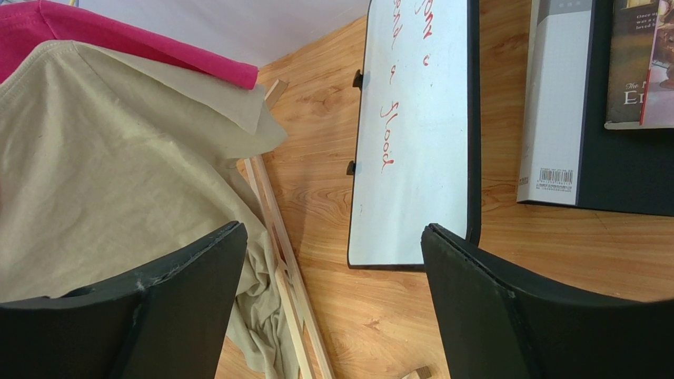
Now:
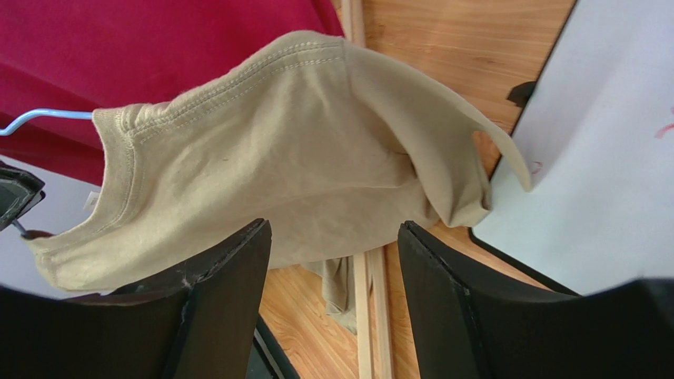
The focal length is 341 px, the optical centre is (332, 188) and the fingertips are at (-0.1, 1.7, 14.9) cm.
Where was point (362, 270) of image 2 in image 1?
[290, 313]
